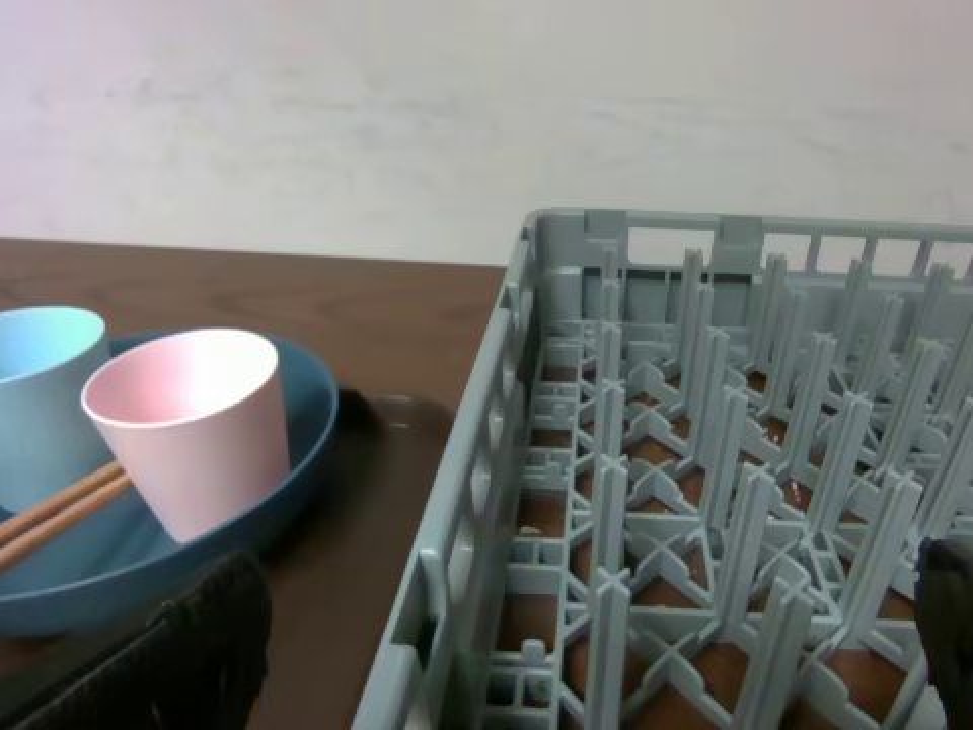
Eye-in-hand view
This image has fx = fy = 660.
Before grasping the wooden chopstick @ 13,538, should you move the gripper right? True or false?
False
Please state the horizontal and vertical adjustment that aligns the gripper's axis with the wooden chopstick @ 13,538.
Left: 8.7 inches; down: 3.8 inches
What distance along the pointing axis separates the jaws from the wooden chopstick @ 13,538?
About 5.0 inches
